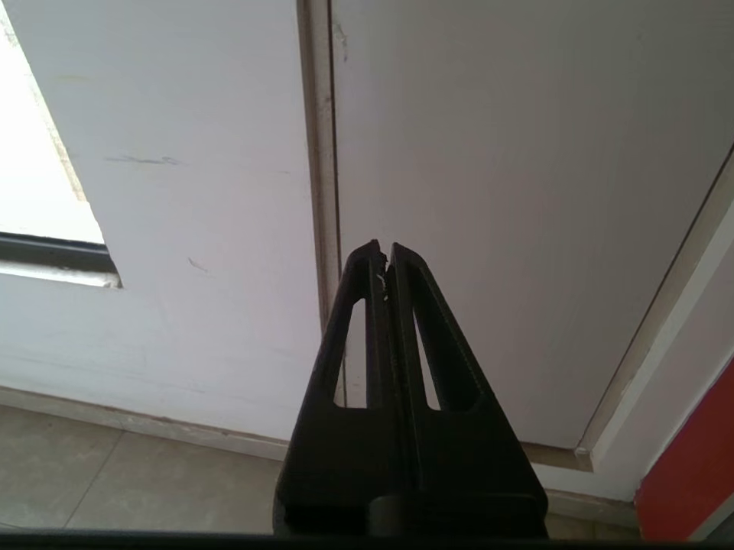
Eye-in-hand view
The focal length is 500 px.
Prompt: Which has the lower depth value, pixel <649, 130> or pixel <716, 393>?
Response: The nearer one is pixel <649, 130>.

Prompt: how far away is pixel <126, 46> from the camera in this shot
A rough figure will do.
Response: Approximately 25 inches.

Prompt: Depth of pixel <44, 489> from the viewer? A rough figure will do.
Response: It's about 45 inches away.

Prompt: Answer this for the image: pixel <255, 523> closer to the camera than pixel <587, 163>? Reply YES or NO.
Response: NO

